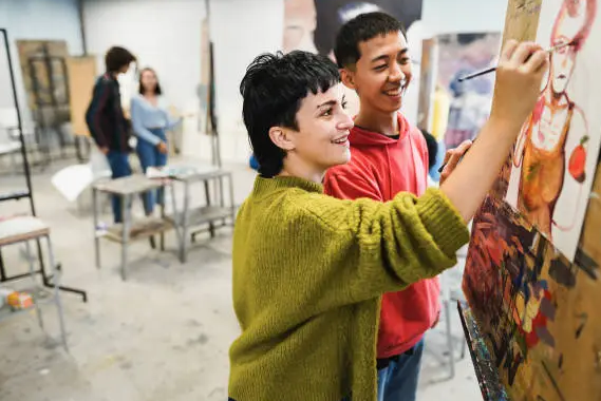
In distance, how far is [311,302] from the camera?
803 millimetres

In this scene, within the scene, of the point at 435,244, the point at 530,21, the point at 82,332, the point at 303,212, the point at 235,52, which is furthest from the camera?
the point at 235,52

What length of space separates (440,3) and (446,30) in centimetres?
29

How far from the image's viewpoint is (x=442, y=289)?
2.32 m

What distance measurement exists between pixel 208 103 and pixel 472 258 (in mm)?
4481

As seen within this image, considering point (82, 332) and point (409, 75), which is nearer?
point (409, 75)

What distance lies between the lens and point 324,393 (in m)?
0.91

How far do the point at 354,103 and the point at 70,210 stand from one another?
3611mm

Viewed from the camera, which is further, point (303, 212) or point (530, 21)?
point (530, 21)

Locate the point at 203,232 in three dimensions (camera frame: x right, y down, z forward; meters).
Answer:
(-0.94, 0.31, 4.30)

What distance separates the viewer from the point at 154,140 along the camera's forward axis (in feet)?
14.0

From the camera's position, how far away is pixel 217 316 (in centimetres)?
288

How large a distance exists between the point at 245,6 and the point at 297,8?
3.40 meters

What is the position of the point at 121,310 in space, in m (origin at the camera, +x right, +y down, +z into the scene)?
(-1.17, 0.73, 2.92)

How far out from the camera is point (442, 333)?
2.65 meters

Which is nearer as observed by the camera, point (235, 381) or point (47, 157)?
point (235, 381)

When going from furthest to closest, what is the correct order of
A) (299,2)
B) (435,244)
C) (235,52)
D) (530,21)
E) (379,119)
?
(235,52) > (299,2) > (379,119) > (530,21) > (435,244)

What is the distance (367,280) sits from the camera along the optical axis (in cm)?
70

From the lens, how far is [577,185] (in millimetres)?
701

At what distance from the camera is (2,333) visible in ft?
8.67

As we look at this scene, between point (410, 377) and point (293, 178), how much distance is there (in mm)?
802

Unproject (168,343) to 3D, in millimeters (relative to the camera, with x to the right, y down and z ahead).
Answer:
(-769, 833, 2579)

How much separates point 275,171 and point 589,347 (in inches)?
23.5
